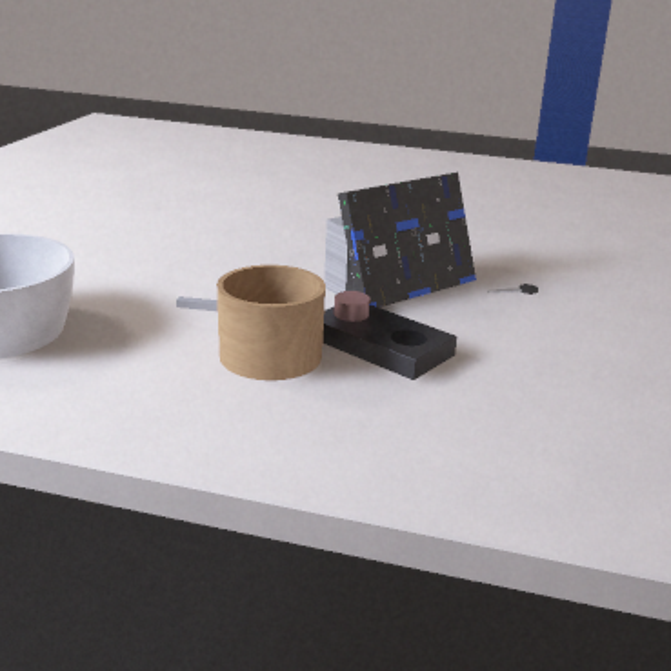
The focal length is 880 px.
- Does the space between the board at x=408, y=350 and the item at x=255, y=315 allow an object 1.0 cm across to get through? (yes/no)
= No.
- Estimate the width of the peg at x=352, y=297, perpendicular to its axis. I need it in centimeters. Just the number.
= 3.0
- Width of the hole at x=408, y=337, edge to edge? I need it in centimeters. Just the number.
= 3.0
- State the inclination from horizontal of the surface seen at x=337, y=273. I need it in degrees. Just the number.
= 90
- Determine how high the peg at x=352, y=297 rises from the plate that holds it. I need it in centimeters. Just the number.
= 1.5
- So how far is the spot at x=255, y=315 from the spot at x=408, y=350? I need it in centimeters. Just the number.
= 12.5
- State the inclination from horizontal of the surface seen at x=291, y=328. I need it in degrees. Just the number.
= 89
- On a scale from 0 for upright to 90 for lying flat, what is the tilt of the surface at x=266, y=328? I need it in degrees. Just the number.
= 1
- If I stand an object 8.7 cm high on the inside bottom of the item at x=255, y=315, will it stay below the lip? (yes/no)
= No.
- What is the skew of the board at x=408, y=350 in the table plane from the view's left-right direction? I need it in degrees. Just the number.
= 40
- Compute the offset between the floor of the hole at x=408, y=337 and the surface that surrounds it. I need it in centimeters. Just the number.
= 0.7
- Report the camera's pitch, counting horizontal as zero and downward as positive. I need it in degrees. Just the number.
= 26
